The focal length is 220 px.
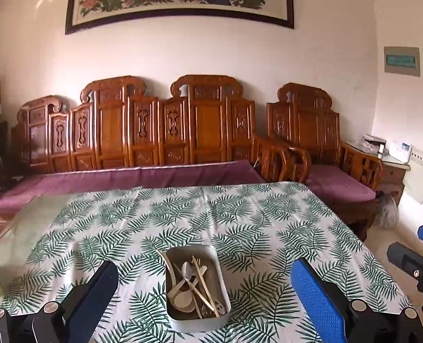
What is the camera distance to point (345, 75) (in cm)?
158.8

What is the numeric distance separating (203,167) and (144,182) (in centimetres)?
43.0

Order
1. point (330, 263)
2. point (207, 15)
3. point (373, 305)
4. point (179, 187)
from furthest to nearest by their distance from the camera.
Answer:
point (207, 15) > point (179, 187) > point (330, 263) > point (373, 305)

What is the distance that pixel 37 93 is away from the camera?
130.3 centimetres

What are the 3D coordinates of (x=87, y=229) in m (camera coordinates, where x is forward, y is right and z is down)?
(0.625, -0.422, 0.184)

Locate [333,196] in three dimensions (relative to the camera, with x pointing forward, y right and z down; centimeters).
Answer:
(112.6, 72.6, 12.5)

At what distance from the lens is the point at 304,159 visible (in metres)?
1.084

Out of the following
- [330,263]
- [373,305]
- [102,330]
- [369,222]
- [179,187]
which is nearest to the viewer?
[102,330]

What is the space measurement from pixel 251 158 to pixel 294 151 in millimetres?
458

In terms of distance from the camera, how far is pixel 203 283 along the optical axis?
0.431m

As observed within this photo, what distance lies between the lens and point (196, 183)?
4.077 feet

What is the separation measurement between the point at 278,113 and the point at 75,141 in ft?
5.239

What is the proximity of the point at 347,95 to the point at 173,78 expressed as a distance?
154.1 centimetres

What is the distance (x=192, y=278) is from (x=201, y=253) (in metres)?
0.075

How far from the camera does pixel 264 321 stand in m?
0.357

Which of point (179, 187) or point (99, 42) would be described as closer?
point (179, 187)

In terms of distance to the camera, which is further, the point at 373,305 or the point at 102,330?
the point at 373,305

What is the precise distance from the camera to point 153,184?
122.8 centimetres

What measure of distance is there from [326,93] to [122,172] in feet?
5.756

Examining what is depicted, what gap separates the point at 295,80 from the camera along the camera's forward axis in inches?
62.08

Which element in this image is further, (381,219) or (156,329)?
(381,219)

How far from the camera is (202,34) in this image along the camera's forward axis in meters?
1.393

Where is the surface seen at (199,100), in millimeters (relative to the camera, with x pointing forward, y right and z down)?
(1508, -88, -518)
